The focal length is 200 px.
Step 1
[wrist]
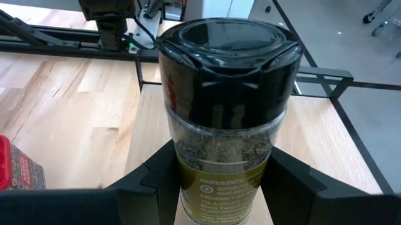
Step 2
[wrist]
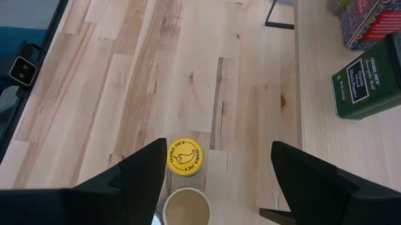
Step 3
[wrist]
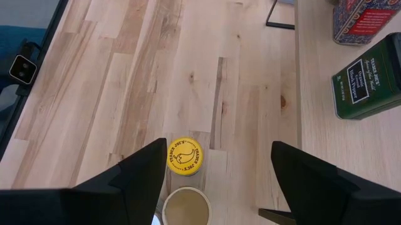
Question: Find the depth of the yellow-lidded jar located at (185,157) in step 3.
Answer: approximately 0.259 m

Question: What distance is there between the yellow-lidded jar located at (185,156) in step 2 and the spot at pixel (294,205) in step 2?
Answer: approximately 0.185 m

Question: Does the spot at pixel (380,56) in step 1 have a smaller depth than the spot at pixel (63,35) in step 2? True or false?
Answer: false

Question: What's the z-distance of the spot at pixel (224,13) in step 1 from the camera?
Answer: approximately 1.564 m

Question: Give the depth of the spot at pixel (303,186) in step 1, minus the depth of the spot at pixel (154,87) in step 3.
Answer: -0.343 m

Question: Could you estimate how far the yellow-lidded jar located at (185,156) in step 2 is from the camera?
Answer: approximately 0.260 m

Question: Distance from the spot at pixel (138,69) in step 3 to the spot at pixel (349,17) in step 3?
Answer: approximately 0.356 m

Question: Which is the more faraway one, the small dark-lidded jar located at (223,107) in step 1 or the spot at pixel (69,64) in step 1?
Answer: the spot at pixel (69,64) in step 1

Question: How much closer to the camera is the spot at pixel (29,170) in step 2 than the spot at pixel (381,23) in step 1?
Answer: 2.033 m

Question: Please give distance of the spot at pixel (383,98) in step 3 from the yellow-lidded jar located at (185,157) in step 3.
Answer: approximately 0.213 m

